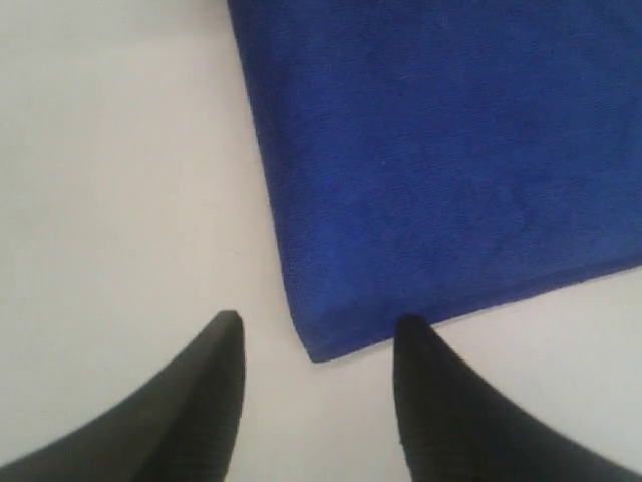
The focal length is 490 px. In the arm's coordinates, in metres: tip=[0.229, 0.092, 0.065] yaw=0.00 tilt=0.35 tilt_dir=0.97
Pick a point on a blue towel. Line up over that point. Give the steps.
Blue towel: pixel (451, 143)
Spot straight below the gripper: (283, 299)
Offset right in the image ≈ 0.062 m
Offset up in the image ≈ 0.057 m
Image right, in the arm's axes = (cos(yaw), sin(yaw)) = (cos(0.00), sin(0.00)) = (1.000, 0.000)
Image up, in the arm's axes = (-sin(yaw), cos(yaw)) = (0.000, 1.000)
Move = offset right × image right + offset up × image up = 0.062 × (1.000, 0.000) + 0.057 × (0.000, 1.000) = (0.062, 0.057) m
New position = tip + move = (0.229, 0.092) + (0.062, 0.057) = (0.291, 0.149) m
Distance to move = √(0.062² + 0.057²) = 0.084 m
Already lined up (within 0.02 m)? 0.084 ≥ 0.02, so no
